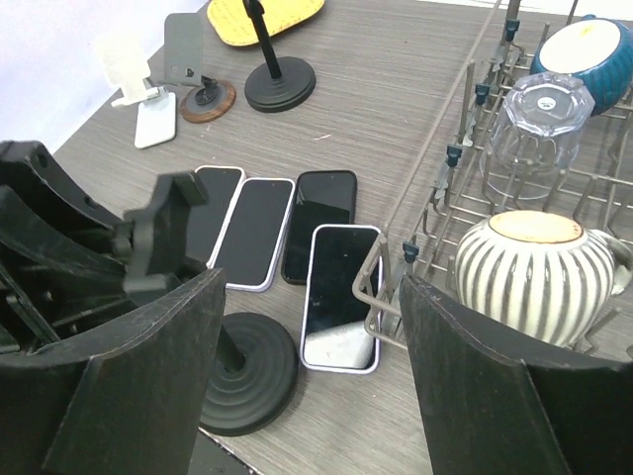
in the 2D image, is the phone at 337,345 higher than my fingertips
no
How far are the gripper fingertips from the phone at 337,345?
9.2 inches
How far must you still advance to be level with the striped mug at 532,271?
2.2 inches
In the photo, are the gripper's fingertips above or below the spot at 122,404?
above
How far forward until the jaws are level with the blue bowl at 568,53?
11.0 inches
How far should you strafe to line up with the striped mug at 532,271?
right by 5.3 inches
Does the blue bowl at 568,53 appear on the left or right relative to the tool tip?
right
